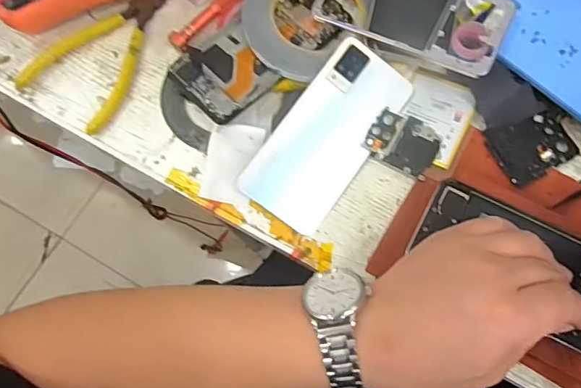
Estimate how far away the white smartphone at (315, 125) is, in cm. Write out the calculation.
Edges: (382, 58), (270, 214)
Physical span parallel to the image plane: about 15.6 cm
Apparent span = sqrt((382 - 270)^2 + (214 - 58)^2) = 192 px
Focal length: about 490 px
Depth = focal length * physical span / apparent span = 490 * 15.6 / 192 = 39.8 cm
